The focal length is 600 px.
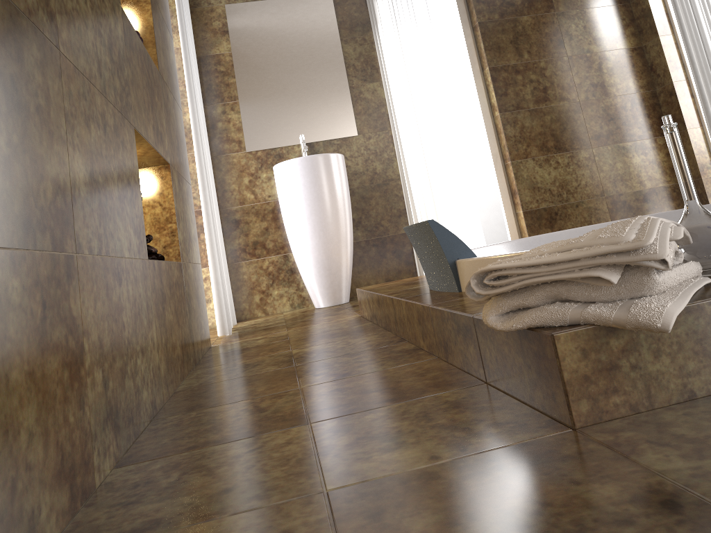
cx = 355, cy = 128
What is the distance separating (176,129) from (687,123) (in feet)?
11.8

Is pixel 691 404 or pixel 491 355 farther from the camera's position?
pixel 491 355

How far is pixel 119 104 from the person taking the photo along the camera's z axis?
1.49m

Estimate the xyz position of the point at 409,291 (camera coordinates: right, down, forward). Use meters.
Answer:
(0.18, 0.55, 2.02)

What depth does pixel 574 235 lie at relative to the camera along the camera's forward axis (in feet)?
9.10

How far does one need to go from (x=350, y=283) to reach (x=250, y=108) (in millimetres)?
1353

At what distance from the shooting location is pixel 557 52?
451 centimetres

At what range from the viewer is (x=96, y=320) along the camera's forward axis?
40.8 inches

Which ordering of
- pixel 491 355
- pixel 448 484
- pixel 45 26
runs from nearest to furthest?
pixel 448 484 → pixel 45 26 → pixel 491 355

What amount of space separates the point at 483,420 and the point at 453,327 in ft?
1.26

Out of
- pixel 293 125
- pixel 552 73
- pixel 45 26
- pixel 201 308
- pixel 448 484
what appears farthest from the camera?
pixel 552 73

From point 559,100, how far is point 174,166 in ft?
10.1

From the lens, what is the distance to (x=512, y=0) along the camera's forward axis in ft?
15.0

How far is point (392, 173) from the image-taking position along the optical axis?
4.13 meters

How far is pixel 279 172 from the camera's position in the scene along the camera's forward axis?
3.69 m

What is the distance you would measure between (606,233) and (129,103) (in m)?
1.24

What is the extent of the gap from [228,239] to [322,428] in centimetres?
298

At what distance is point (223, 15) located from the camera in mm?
4229

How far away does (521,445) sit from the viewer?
2.53 ft

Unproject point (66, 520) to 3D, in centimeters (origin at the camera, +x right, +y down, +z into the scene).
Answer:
(-38, 51, 78)

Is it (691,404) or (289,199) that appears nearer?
(691,404)

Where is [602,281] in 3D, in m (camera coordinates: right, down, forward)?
(0.34, 0.21, 0.83)

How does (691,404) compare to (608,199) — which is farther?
(608,199)
